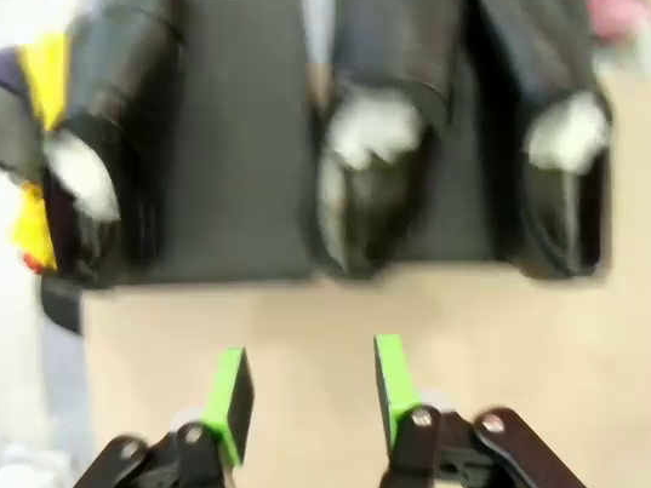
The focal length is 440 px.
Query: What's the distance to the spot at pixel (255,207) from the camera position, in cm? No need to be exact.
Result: 33 cm
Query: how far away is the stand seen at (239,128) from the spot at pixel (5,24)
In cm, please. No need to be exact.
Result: 213 cm
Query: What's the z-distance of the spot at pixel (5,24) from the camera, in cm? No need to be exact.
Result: 152 cm
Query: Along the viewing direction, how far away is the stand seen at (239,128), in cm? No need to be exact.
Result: 32 cm
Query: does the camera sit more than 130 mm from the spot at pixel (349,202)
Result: yep
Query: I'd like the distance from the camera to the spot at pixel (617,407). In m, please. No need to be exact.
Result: 0.37 m
